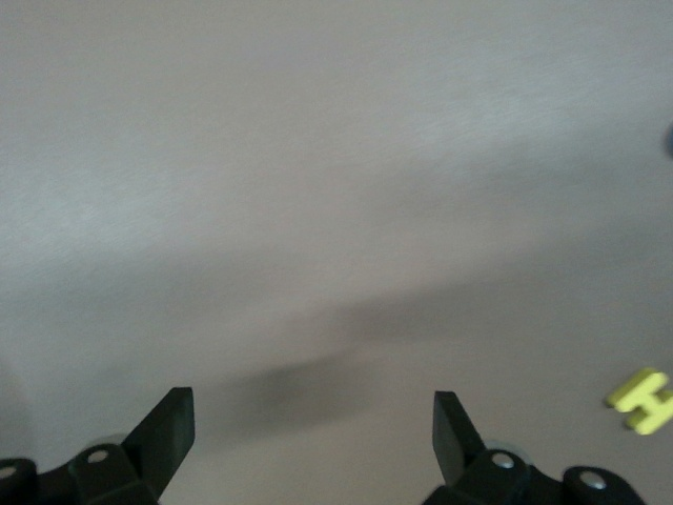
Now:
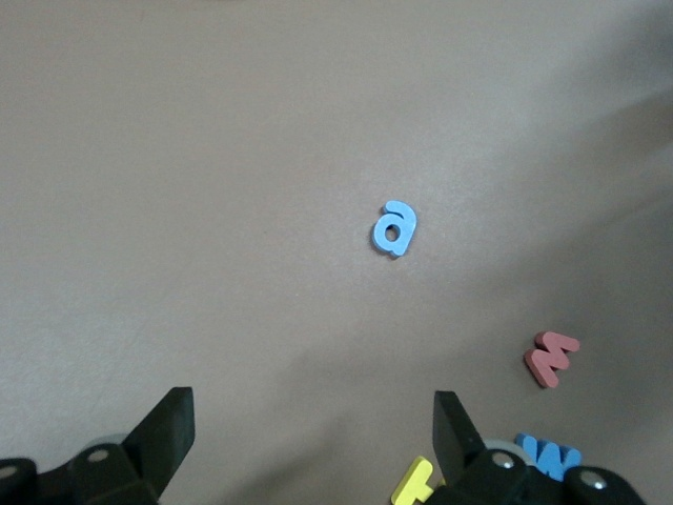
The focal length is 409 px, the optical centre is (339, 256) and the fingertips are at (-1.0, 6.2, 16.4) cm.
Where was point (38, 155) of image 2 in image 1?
out of view
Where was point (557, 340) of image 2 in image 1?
out of view
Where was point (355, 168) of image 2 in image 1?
out of view
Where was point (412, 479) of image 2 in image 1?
[641, 386]
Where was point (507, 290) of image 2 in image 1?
out of view
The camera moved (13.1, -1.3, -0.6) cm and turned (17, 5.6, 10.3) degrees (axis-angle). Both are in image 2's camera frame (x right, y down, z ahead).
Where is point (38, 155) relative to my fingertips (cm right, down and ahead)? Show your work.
Same point in image 1: out of view, so can't triangulate
Estimated depth ≈ 24.5 cm
Right of the camera ≈ -18.3 cm
Down from the camera ≈ -6.2 cm
From the fingertips = (right, down, depth) - fingertips = (-18.3, -6.2, 24.5) - (-1.0, 6.2, 16.4) = (-17.3, -12.4, 8.1) cm
Would the fingertips close on that exact spot? no
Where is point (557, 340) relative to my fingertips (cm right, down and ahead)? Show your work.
Same point in image 1: out of view, so can't triangulate
Estimated depth ≈ 25.8 cm
Right of the camera = (x - centre x) × depth / focal length = (557 - 339) × 25.8 / 409 = 13.8 cm
Down from the camera = (y - centre y) × depth / focal length = (340 - 256) × 25.8 / 409 = 5.3 cm
From the fingertips = (right, down, depth) - fingertips = (13.8, 5.3, 25.8) - (-1.0, 6.2, 16.4) = (14.8, -0.9, 9.4) cm
Would the fingertips close on that exact spot? no
